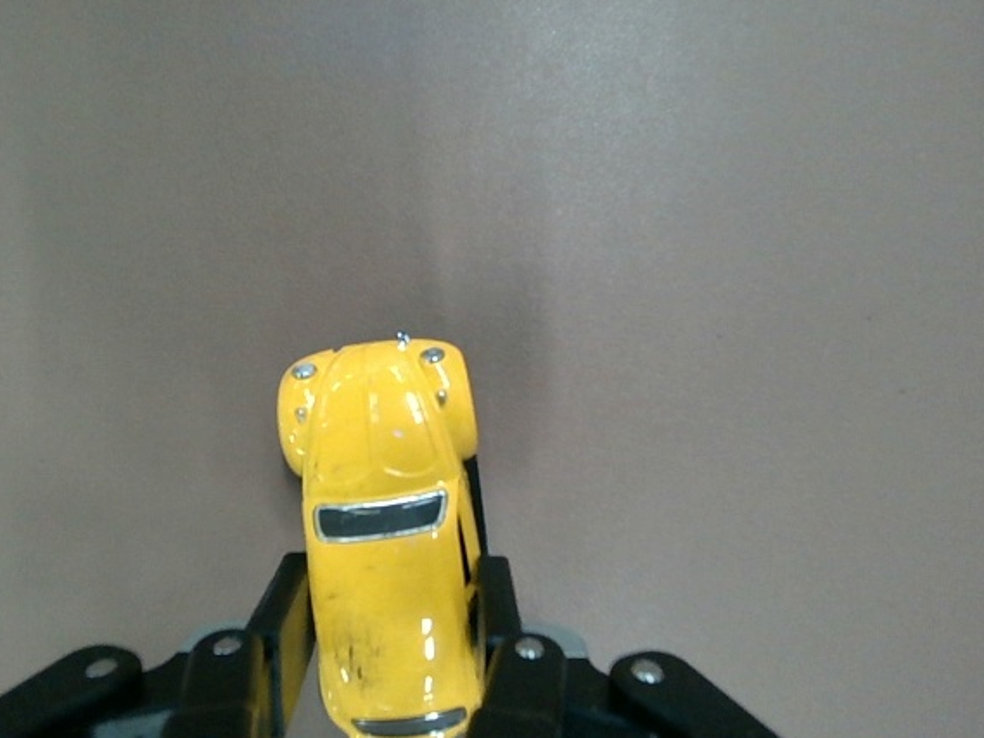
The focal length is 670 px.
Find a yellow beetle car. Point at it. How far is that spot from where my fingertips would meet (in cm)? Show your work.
Where the fingertips would meet: pixel (399, 593), depth ~ 16.4 cm
Yellow beetle car: pixel (383, 529), depth ~ 14.2 cm
Ahead = object depth - fingertip depth = 14.2 - 16.4 = -2.2 cm
Right of the fingertips ~ -0.2 cm
Down from the fingertips ~ -2.1 cm
Distance = sqrt(ahead**2 + right**2 + down**2) = sqrt((-2.2)**2 + (-0.2)**2 + (-2.1)**2) = 3.0 cm
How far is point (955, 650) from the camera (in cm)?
18.0
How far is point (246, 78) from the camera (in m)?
0.18
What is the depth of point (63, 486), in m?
0.18
